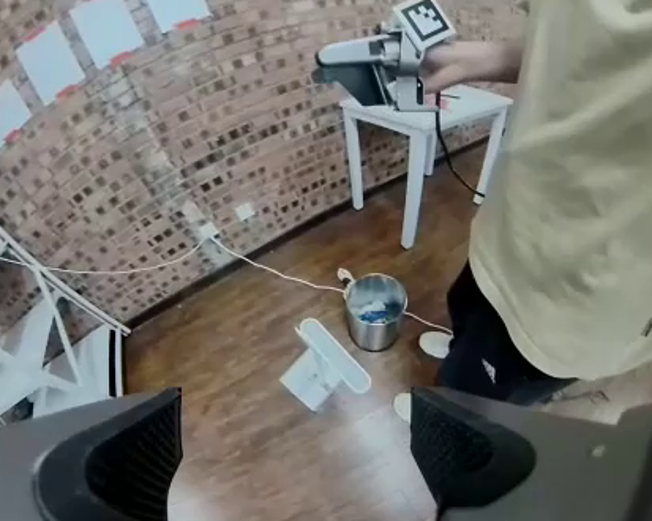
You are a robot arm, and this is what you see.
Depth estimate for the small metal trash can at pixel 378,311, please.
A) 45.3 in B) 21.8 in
A
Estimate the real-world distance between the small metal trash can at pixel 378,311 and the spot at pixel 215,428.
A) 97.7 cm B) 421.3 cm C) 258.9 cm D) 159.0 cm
A
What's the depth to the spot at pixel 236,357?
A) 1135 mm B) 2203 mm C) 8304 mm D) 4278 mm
A
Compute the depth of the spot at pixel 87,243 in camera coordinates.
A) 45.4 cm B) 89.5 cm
B
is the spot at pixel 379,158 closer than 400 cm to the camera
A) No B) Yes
B
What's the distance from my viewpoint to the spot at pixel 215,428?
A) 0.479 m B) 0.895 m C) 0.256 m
B
